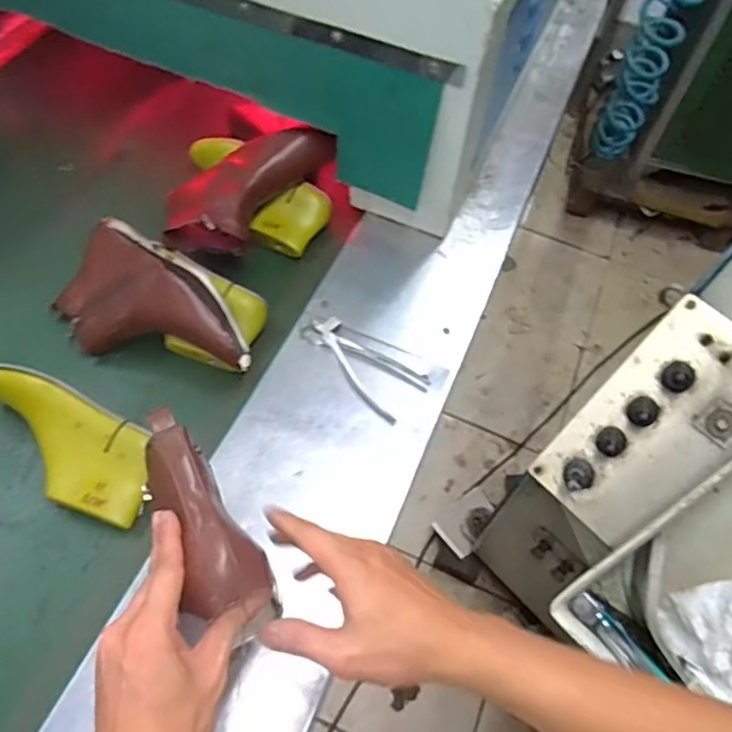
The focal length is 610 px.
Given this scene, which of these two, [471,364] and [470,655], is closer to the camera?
[470,655]

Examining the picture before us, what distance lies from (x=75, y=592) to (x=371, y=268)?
61.0 cm

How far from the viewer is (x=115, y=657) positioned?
36.9 centimetres

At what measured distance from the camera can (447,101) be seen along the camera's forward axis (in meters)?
0.85

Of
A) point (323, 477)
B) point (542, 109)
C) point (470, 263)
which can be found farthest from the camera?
point (542, 109)

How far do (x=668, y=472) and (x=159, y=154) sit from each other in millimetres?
1065

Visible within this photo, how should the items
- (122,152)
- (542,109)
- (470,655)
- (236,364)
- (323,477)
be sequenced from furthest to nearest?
(542,109) → (122,152) → (236,364) → (323,477) → (470,655)

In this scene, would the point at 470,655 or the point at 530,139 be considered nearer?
the point at 470,655

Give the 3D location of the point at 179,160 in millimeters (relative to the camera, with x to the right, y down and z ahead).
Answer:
(-359, -395, 1169)

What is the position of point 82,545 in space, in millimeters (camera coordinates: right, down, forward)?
(-334, 211, 716)

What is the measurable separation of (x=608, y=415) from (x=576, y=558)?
13.32 inches

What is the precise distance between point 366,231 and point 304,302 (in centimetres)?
19.7

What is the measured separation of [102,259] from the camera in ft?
2.76

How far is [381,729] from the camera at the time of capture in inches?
51.40

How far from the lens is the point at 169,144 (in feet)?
4.00

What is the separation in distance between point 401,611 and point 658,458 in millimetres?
629

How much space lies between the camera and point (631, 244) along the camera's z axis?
101.76 inches

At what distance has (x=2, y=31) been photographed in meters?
1.38

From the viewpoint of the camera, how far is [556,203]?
2.77 metres

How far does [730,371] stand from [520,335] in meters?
1.20

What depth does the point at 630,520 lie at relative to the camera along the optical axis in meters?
0.89

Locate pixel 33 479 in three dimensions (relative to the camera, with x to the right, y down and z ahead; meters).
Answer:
(-0.418, 0.143, 0.765)

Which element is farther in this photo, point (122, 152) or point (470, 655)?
point (122, 152)
